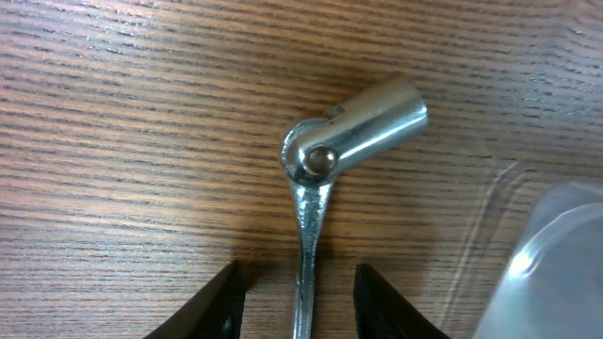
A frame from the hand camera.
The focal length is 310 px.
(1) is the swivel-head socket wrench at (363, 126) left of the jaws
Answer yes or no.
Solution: No
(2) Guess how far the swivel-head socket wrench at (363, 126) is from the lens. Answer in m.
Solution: Around 0.073 metres.
